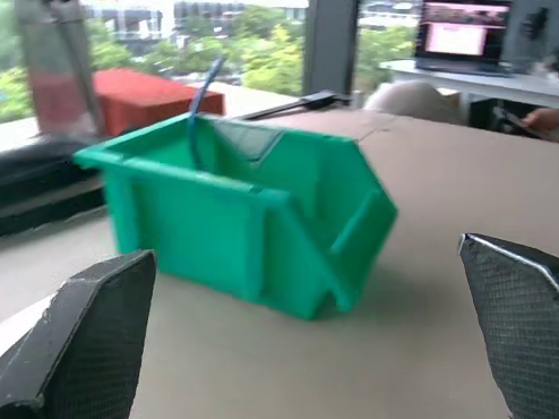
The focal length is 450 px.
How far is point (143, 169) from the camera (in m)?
0.260
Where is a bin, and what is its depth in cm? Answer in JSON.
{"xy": [244, 212], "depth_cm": 24.1}
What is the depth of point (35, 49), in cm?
46.1
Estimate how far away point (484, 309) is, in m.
0.092
